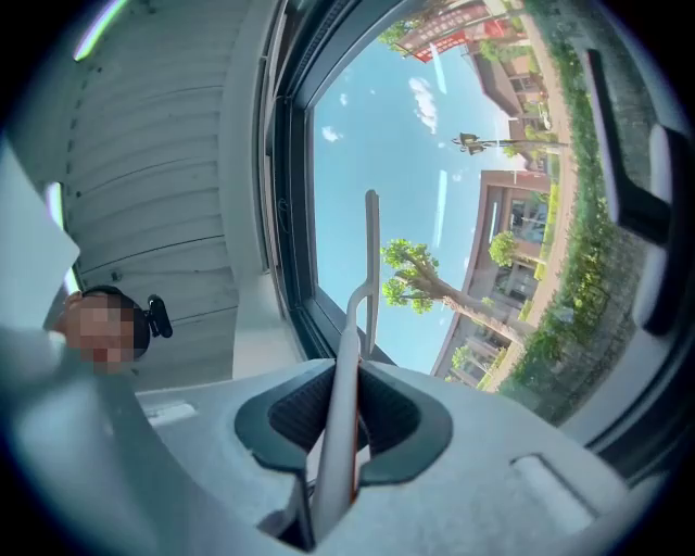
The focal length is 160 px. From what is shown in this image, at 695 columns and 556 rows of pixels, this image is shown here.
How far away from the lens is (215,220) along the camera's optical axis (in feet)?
3.676

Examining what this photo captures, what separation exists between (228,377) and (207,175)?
2177 mm

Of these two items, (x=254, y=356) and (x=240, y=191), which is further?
(x=240, y=191)

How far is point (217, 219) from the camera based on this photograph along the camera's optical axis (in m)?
1.126

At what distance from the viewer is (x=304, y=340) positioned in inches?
19.78

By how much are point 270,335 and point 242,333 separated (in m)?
0.121

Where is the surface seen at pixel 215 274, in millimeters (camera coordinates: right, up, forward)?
(-1195, 58, 1253)

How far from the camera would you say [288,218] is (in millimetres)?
500

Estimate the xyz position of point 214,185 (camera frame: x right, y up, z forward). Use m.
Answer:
(-1.094, 0.782, 1.018)

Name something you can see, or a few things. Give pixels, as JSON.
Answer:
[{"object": "blade", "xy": [371, 261]}, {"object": "handle", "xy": [345, 413]}]

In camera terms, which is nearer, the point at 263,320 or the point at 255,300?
the point at 263,320

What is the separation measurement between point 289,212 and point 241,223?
87.7cm

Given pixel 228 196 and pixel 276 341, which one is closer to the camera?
pixel 276 341

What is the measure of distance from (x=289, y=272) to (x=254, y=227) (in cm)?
76.5

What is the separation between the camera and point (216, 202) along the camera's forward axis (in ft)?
3.529

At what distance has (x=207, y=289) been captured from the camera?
1.253 m

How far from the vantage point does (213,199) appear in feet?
3.456

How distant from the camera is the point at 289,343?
522 mm
